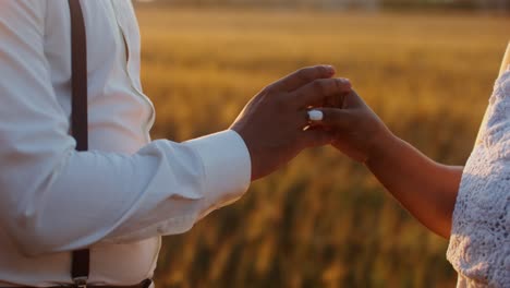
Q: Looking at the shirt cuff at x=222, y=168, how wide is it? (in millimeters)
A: ~60 millimeters
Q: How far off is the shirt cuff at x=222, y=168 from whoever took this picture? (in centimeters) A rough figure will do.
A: ~197 centimeters
